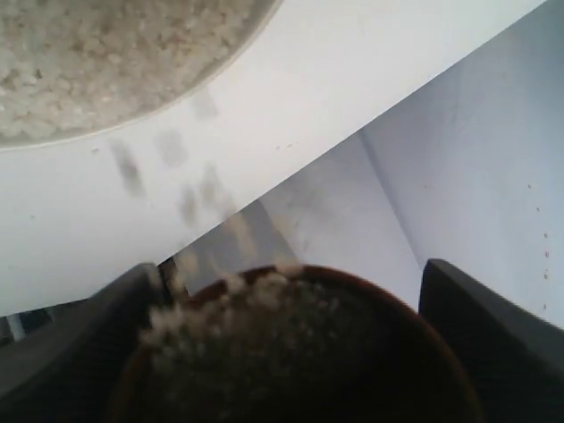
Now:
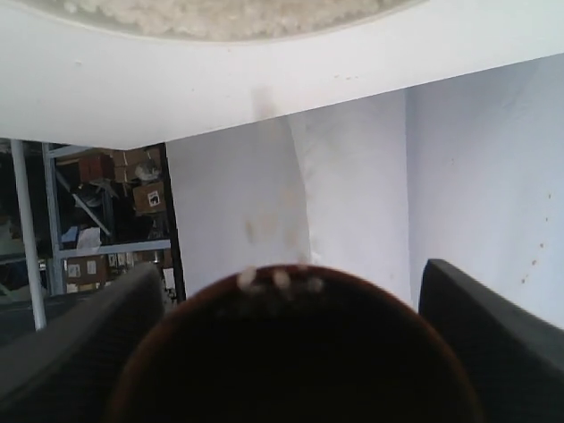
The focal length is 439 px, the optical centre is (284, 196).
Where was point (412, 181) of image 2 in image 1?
[403, 216]
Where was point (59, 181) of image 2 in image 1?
hidden
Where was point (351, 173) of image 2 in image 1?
[343, 230]
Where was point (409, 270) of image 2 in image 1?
hidden
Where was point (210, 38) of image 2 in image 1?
[98, 125]
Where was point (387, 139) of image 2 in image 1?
[363, 187]
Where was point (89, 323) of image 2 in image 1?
on the gripper
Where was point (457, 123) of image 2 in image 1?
[420, 150]
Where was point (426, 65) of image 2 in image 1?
[357, 105]
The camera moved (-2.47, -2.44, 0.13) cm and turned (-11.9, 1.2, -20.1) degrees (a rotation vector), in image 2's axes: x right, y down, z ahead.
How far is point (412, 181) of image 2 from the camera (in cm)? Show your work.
Same point in image 1: (403, 216)
Lens distortion: small
Without the rotation = (403, 216) rotated by (11.9, -1.2, 20.1) degrees = (395, 165)
Parallax in x = 395 - 412 = -17 px
Pixels from centre = 395 - 284 = 111 px
Depth = (focal length * move right - pixels from centre * move ahead) / parallax = (439 * (-2.47) - 111 * 0.13) / (-17) = (-1084.33 - 14.43) / (-17) = -1098.76 / (-17) = 64.6 cm
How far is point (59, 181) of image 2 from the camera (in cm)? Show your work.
Same point in image 1: hidden, so can't triangulate
Depth: about 381.5 cm
